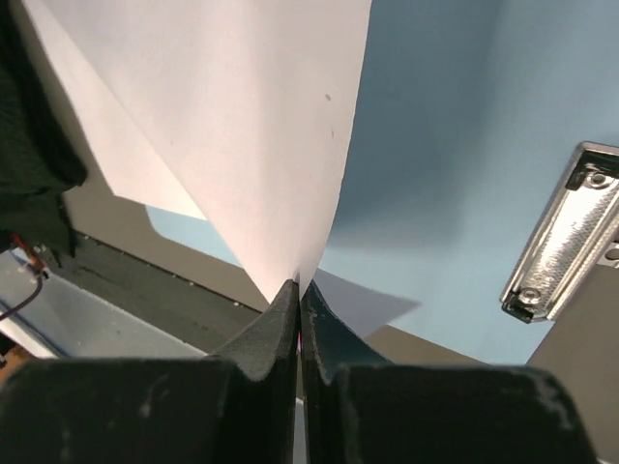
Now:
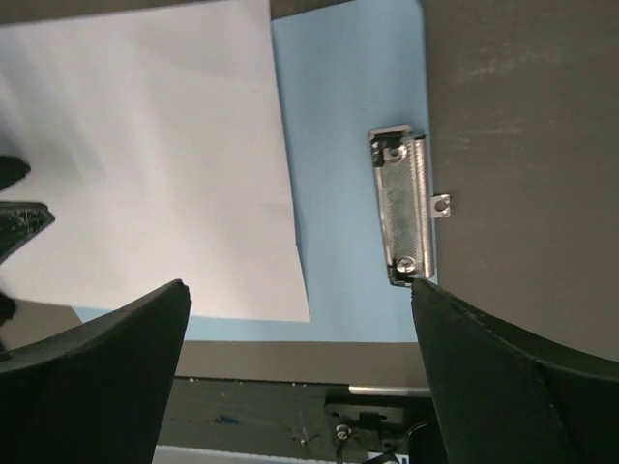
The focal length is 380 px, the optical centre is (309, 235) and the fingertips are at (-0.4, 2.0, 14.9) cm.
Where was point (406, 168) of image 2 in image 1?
[604, 201]
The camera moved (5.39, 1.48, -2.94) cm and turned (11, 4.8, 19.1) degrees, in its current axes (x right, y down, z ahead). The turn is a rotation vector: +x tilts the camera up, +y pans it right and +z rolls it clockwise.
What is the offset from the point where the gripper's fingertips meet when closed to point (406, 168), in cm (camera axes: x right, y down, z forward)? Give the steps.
In image 1: (604, 201)
Lens distortion: small
Corrected for the turn = (604, 201) rotated by (-11, -4.8, -19.1) degrees = (538, 190)
Parallax in x = 538 - 406 = 132 px
Pixels from centre = 538 - 309 = 229 px
Depth = (focal length * move right - pixels from centre * move ahead) / parallax = (380 * 5.39 - 229 * (-2.94)) / 132 = (2048.2 - (-673.26)) / 132 = 2721.46 / 132 = 20.6 cm
Right of the camera = (x - centre x) * depth / focal length = (406 - 309) * 20.6 / 380 = 5.3 cm
Down from the camera = (y - centre y) * depth / focal length = (168 - 235) * 20.6 / 380 = -3.6 cm
From the fingertips = (right, down, depth) - fingertips = (5.3, -3.6, 20.6) - (-0.4, 2.0, 14.9) = (5.7, -5.6, 5.7) cm
Would closing now pinch that exact spot? no
